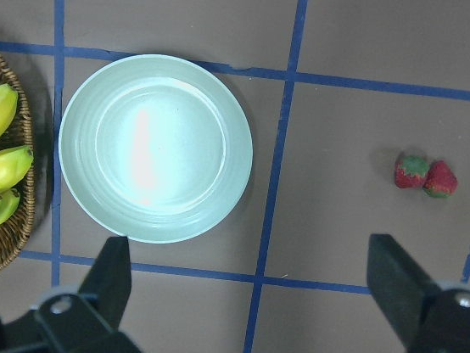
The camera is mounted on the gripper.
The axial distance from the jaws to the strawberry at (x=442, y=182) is 24.9 centimeters.
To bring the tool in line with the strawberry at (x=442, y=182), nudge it right.
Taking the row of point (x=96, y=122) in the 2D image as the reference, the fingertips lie below it.
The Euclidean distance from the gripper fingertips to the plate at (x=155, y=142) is 27.6 centimeters.
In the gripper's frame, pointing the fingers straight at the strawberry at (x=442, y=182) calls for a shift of 21.3 centimeters to the right and 4.8 centimeters down.
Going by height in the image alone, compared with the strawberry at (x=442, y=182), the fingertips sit lower.
